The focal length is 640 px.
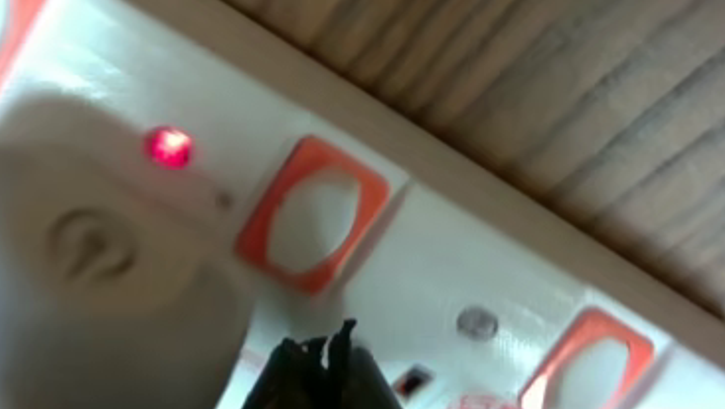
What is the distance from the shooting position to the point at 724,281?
0.423ft

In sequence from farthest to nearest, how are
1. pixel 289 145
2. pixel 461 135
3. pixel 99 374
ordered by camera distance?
1. pixel 461 135
2. pixel 289 145
3. pixel 99 374

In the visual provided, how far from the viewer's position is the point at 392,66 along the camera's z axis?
0.347 feet

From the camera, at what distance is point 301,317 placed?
103mm

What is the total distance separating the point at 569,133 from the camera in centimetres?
11.1

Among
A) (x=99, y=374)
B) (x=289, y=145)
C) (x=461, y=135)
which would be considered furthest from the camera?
(x=461, y=135)

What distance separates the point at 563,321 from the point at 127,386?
0.227 feet

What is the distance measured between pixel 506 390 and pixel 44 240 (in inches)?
3.08

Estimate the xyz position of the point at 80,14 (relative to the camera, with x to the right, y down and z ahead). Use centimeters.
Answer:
(-3.8, -2.5, 8.2)

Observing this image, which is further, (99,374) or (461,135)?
(461,135)

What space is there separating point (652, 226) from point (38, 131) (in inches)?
4.19

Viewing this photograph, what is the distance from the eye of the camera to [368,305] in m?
0.103

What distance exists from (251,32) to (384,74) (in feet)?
0.076

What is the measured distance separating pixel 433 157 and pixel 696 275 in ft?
0.203

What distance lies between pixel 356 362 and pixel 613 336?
4.9 cm

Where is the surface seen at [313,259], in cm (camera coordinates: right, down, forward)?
(-0.8, 0.8, 9.9)

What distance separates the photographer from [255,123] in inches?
3.54

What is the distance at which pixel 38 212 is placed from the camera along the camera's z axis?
6.9cm

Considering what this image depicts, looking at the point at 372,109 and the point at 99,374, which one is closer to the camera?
the point at 99,374

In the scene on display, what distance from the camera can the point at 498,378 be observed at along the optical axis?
0.111 meters

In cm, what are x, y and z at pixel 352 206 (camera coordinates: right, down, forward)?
(-0.2, 0.0, 9.7)

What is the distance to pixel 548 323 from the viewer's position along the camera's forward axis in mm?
107

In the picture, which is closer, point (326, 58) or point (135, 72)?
point (135, 72)
